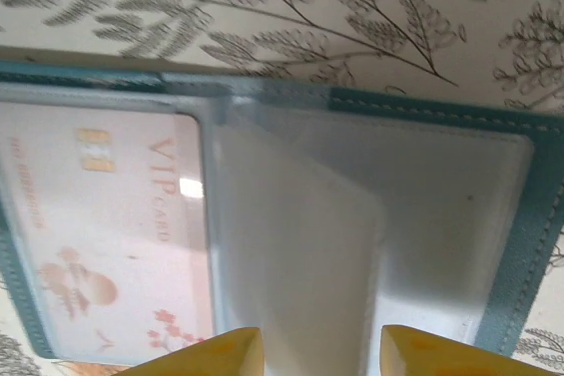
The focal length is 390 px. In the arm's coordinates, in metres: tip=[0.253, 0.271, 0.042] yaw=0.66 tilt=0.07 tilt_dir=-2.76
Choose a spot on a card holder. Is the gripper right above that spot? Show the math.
Card holder: at (428, 219)
Spot straight below the gripper: (327, 272)
Offset right in the picture: about 0.028 m
Offset up in the picture: about 0.019 m
Picture right, in the arm's axes = (cos(yaw), sin(yaw)) = (cos(0.66), sin(0.66)) = (0.790, 0.613)
Picture up, in the arm's axes = (-sin(yaw), cos(yaw)) = (-0.613, 0.790)
Move = offset right * picture right + offset up * picture up = 0.028 * (0.790, 0.613) + 0.019 * (-0.613, 0.790) = (0.010, 0.032) m
Target = tip + move = (0.253, 0.271) + (0.010, 0.032) = (0.263, 0.303) m
Distance to move = sqrt(0.010^2 + 0.032^2) = 0.034 m
Lined up (within 0.02 m)? 0.034 >= 0.02, so no
